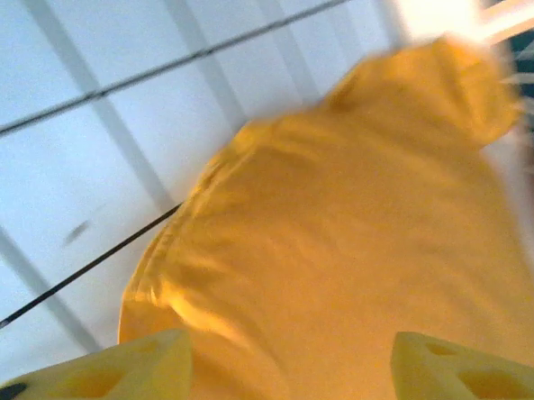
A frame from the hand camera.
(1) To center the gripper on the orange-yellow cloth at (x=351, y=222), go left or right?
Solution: right
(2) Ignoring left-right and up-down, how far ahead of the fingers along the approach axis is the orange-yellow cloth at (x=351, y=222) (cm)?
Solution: 19.4 cm
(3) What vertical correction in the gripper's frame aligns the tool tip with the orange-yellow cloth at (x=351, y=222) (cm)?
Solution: down by 6.2 cm
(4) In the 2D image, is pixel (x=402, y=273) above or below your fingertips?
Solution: above
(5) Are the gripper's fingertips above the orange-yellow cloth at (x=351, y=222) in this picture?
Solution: no
